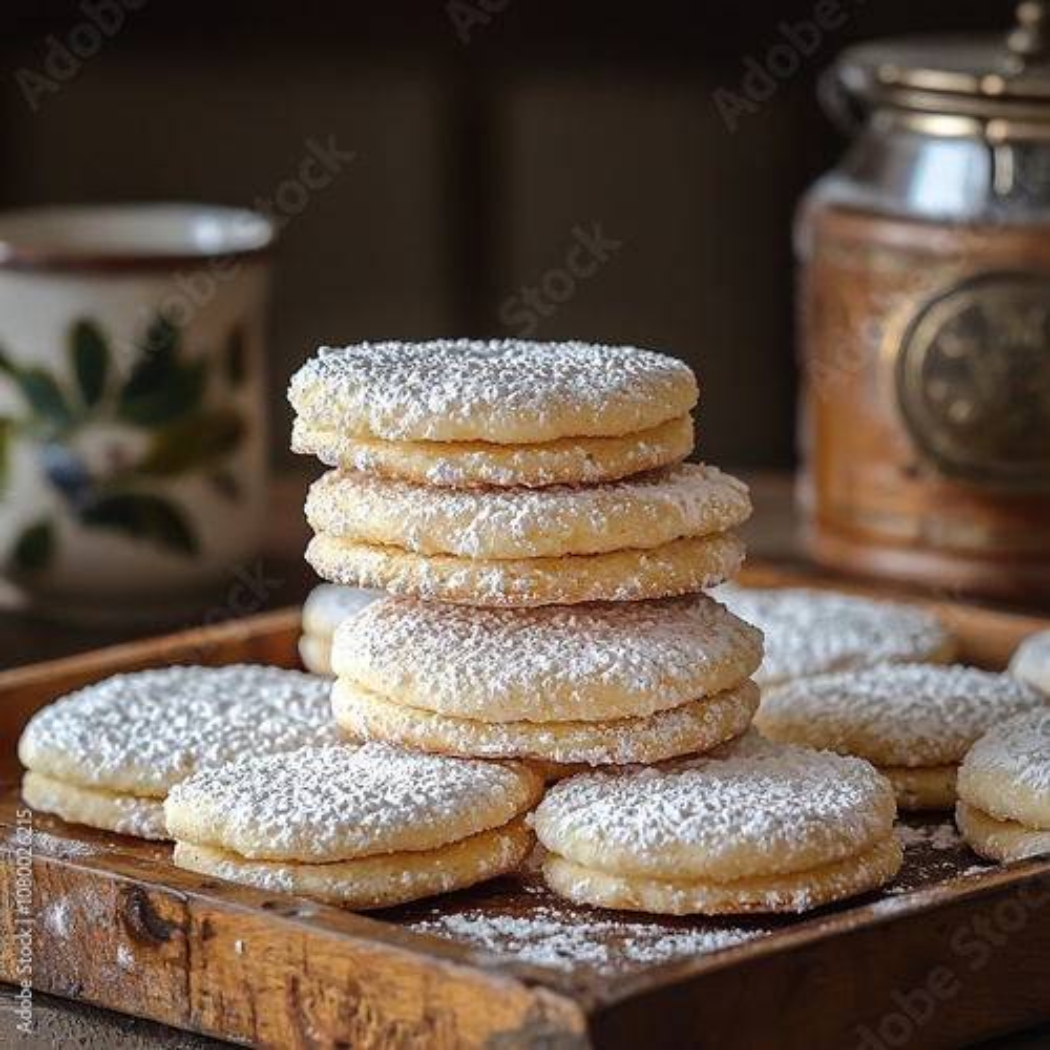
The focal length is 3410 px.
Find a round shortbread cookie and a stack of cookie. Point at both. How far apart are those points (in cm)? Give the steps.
Round shortbread cookie: pixel (530, 515), depth ≈ 49.6 cm
Stack of cookie: pixel (526, 551), depth ≈ 49.6 cm
Offset in the image plane ≈ 0.5 cm
Depth offset = 49.6 - 49.6 = 0.0 cm
Total distance = sqrt(offset in the image plane^2 + depth offset^2) = sqrt(0.5^2 + 0.0^2) = 0.5 cm
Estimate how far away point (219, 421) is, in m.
0.688
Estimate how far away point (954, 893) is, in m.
0.471
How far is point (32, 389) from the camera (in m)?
0.678
